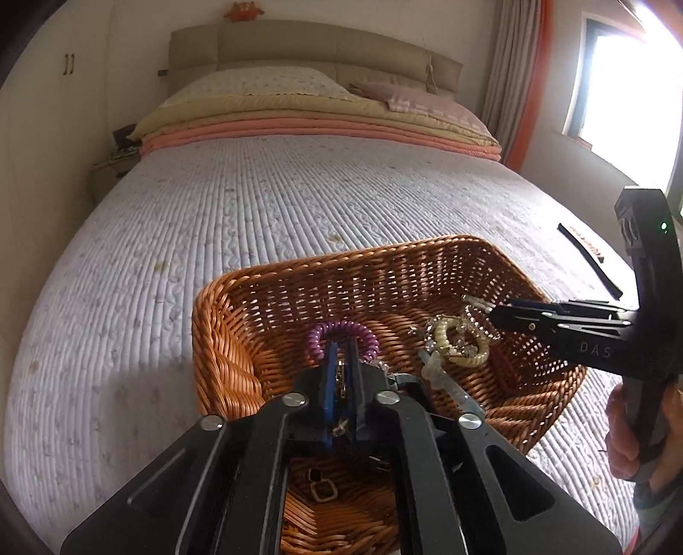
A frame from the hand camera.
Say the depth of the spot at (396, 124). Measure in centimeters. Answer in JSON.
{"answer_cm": 94.9}
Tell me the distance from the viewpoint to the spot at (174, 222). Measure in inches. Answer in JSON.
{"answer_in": 12.9}
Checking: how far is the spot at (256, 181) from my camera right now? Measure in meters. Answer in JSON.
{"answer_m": 0.461}
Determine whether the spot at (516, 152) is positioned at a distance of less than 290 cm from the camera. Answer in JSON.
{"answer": true}
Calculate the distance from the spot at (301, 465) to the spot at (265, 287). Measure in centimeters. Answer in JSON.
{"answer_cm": 12.3}
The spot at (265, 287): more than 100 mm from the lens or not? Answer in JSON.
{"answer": true}
